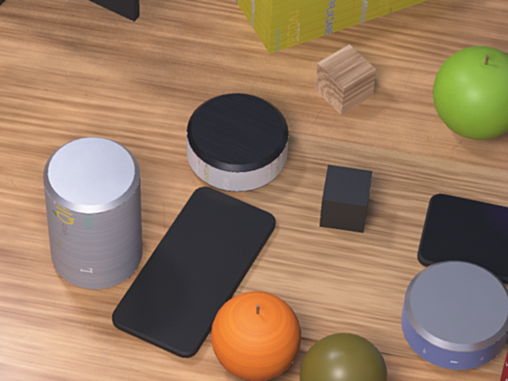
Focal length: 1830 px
**Question:** Judging from the image, how far is the cube located at (345, 79) from the point at (502, 267)? Measure in feet.
**Answer:** 0.7 ft

**Question:** Can you tell how far the point at (448, 299) is from the camera? Measure in feet.
**Answer:** 4.7 ft

**Question:** Please report the distance between the lens and the can located at (94, 212). Measure in feet.
**Answer:** 4.5 ft

**Question:** Give me the range from the camera to the cube located at (345, 79). Measure in feet.
**Answer:** 5.1 ft

